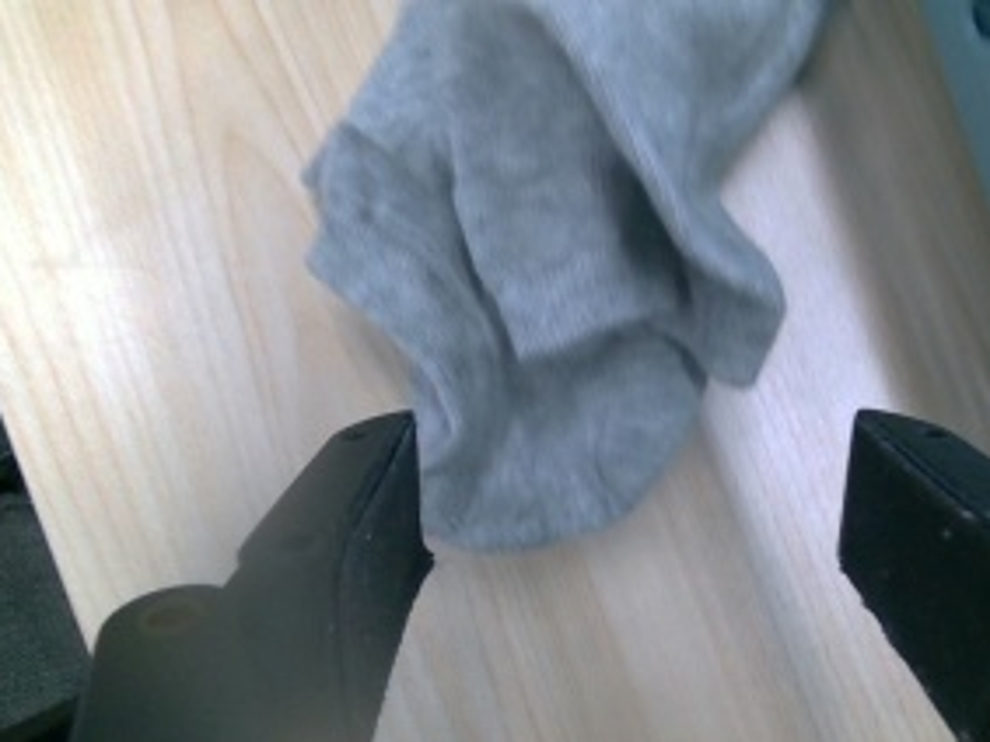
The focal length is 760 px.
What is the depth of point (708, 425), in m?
0.16
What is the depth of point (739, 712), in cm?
15.8
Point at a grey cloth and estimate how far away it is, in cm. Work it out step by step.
Location: (533, 243)
Endpoints: (320, 274), (774, 274)
Apparent size = 774 - 320 = 454 px
True size ≈ 7.9 cm
Depth = focal length * true size / apparent size = 760 * 7.9 / 454 = 13.2 cm
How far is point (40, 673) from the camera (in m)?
0.26
